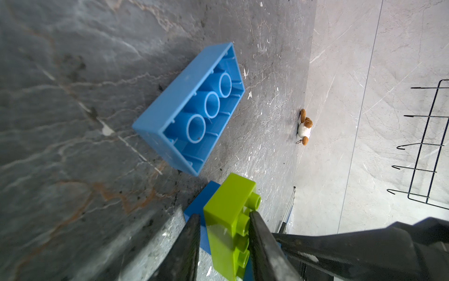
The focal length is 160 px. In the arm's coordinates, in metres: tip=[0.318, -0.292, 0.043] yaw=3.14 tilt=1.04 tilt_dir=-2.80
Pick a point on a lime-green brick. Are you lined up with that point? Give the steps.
Lime-green brick: at (234, 200)
Where the gripper would land, going straight down: (223, 223)
Offset right in the image ≈ 0.002 m
Offset up in the image ≈ 0.015 m
Image right, in the arm's axes = (cos(yaw), sin(yaw)) = (cos(3.14), sin(3.14)) = (-1.000, 0.002)
Image up, in the arm's axes = (-sin(yaw), cos(yaw)) = (-0.002, -1.000)
Move = offset right × image right + offset up × image up = 0.002 × (-1.000, 0.002) + 0.015 × (-0.002, -1.000) = (-0.002, -0.015) m
Goal = tip + move = (0.318, -0.292) + (-0.002, -0.015) = (0.316, -0.307) m
Distance to move = √((-0.002)² + (-0.015)²) = 0.015 m
Lined up (within 0.02 m)? 0.015 < 0.02, so yes
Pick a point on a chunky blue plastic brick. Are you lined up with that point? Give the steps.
Chunky blue plastic brick: at (181, 125)
Where the gripper would land, going straight down: (223, 223)
Offset right in the image ≈ -0.025 m
Offset up in the image ≈ 0.058 m
Image right, in the arm's axes = (cos(yaw), sin(yaw)) = (cos(3.14), sin(3.14)) = (-1.000, 0.002)
Image up, in the arm's axes = (-sin(yaw), cos(yaw)) = (-0.002, -1.000)
Move = offset right × image right + offset up × image up = -0.025 × (-1.000, 0.002) + 0.058 × (-0.002, -1.000) = (0.025, -0.058) m
Goal = tip + move = (0.318, -0.292) + (0.025, -0.058) = (0.343, -0.350) m
Distance to move = √(0.025² + (-0.058)²) = 0.063 m
Lined up (within 0.02 m)? 0.063 ≥ 0.02, so no
